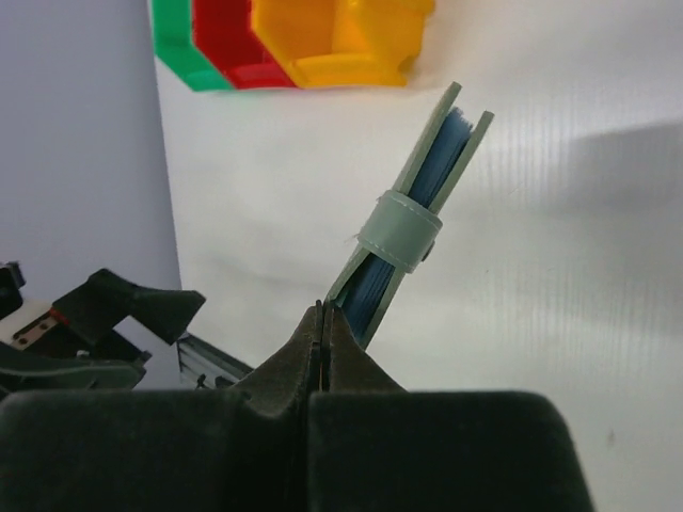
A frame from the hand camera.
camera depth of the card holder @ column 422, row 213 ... 5 inches.
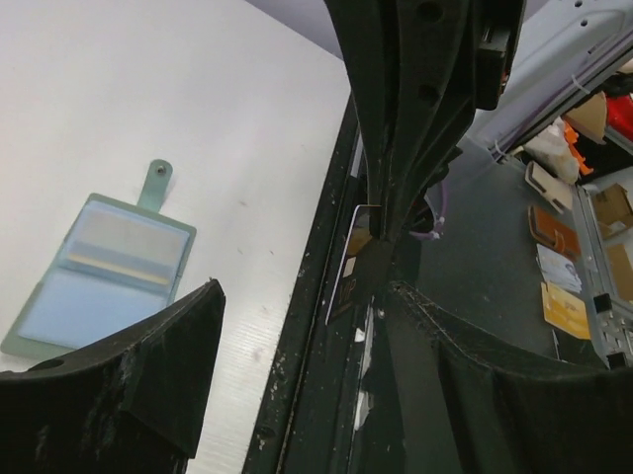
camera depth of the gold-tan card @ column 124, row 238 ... 14 inches.
